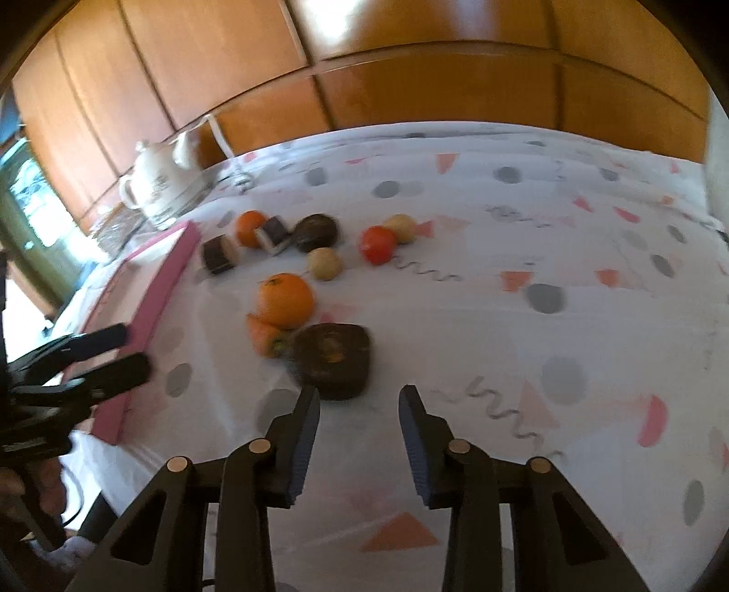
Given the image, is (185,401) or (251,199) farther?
(251,199)

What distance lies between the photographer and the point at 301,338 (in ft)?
0.500

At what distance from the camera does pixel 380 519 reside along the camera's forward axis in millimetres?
106

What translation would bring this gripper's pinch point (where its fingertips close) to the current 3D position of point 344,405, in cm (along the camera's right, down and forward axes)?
(-0.9, 1.2, 2.1)

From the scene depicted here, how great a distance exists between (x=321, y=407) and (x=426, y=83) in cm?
45.1

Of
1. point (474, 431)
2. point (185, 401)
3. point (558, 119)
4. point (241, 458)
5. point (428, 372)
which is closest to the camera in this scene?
point (241, 458)

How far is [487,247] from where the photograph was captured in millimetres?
200

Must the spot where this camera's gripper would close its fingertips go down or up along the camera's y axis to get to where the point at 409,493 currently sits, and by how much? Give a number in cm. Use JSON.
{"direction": "down", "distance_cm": 4.6}

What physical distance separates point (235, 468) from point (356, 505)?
0.076m

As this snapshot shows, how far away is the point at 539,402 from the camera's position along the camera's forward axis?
12.2cm

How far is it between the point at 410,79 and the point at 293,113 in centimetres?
21.4

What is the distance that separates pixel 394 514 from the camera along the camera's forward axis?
107 millimetres

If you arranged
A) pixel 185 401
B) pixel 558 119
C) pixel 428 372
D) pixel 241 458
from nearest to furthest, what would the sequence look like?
pixel 241 458
pixel 428 372
pixel 185 401
pixel 558 119

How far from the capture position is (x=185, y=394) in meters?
0.177

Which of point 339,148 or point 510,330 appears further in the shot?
point 339,148

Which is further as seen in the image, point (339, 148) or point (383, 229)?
point (339, 148)

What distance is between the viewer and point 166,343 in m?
0.218

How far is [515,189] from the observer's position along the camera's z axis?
0.235 m

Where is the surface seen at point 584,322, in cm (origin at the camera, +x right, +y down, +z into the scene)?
(14.7, 0.3, 13.9)

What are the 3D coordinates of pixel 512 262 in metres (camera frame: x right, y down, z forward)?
(0.116, -0.041, 0.185)

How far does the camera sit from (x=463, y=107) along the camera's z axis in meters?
0.318

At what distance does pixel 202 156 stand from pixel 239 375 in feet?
1.956

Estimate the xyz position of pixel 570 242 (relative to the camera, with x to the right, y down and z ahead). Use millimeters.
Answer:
(180, -64, 181)

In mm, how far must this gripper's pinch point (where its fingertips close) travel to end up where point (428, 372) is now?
45

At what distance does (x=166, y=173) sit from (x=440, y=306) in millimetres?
524

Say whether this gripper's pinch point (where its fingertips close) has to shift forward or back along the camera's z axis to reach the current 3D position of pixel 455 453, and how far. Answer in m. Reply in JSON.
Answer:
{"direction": "back", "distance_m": 0.057}

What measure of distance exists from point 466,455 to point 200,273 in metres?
0.296
